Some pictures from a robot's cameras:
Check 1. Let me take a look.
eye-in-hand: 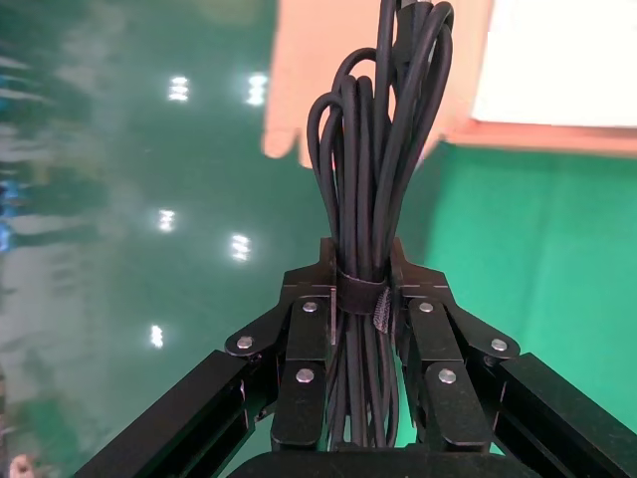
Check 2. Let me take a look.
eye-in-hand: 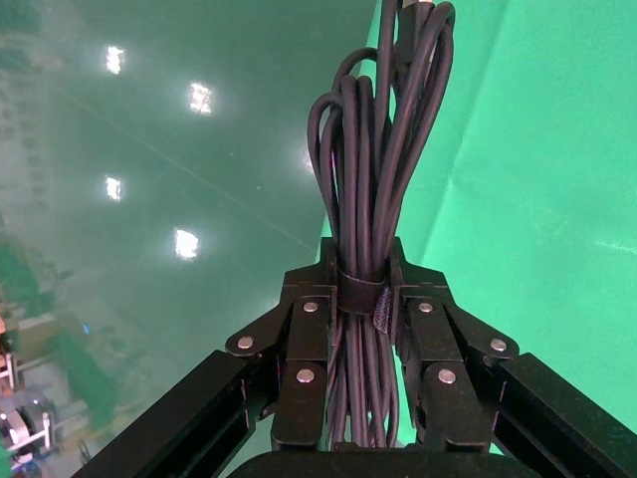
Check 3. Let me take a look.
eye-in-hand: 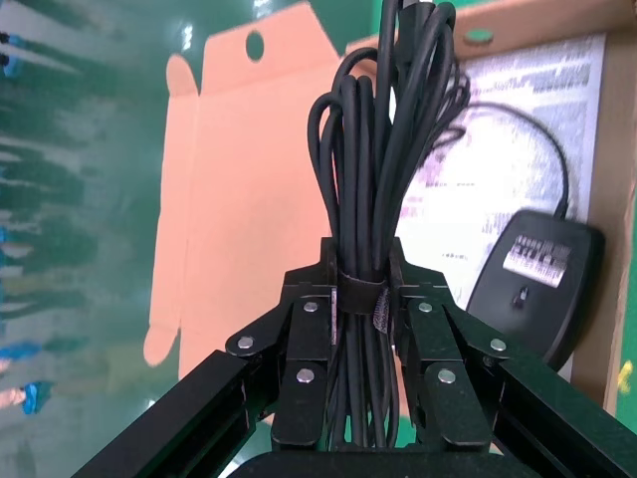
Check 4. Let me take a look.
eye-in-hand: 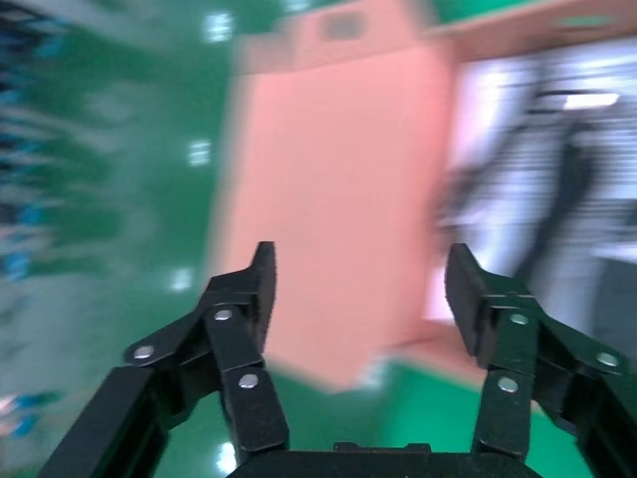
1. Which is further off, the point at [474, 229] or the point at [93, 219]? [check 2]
the point at [93, 219]
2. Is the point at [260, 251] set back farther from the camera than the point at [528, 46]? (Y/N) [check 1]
Y
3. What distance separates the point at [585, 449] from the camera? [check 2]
3.1 inches
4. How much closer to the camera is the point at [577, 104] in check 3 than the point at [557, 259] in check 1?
4.8 inches
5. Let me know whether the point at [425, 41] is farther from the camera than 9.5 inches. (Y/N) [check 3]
N
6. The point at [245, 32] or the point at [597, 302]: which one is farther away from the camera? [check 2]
the point at [245, 32]
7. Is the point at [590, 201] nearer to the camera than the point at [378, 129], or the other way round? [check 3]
the point at [378, 129]
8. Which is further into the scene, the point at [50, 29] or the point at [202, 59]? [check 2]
the point at [50, 29]
